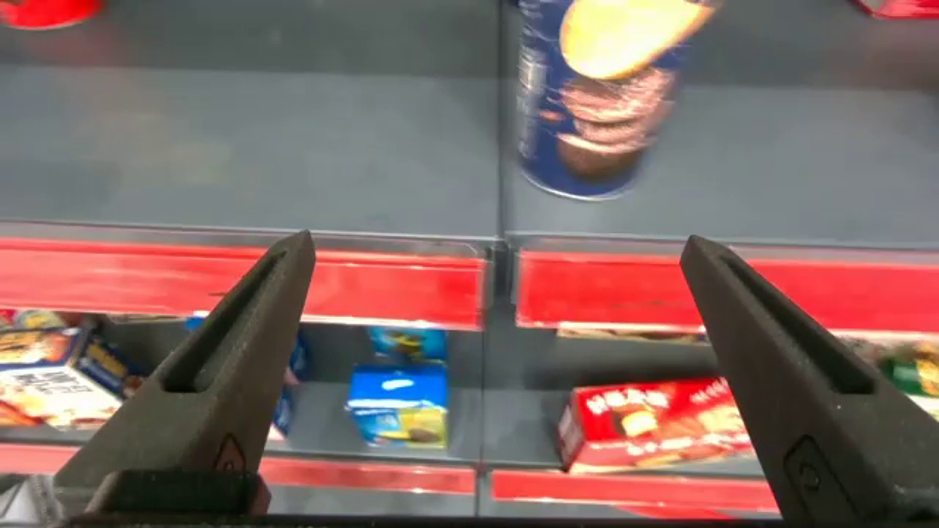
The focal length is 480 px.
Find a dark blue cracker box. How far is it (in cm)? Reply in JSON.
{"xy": [415, 345], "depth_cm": 57.7}
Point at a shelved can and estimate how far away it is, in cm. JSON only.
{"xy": [605, 46], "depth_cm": 19.8}
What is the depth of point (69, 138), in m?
0.29
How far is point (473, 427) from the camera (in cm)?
58.8
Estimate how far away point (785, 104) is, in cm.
30.7
